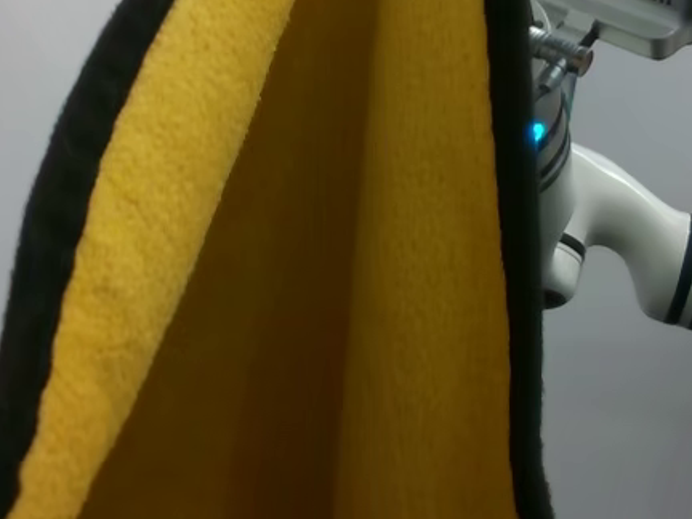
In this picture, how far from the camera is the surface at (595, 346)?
The distance between the lens and the surface at (595, 346) is 1.060m.
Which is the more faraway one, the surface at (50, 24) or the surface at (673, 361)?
Of the surface at (50, 24) and the surface at (673, 361), the one with the larger depth is the surface at (673, 361).
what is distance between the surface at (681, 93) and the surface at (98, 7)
The distance of the surface at (681, 93) from the surface at (98, 7) is about 0.783m.
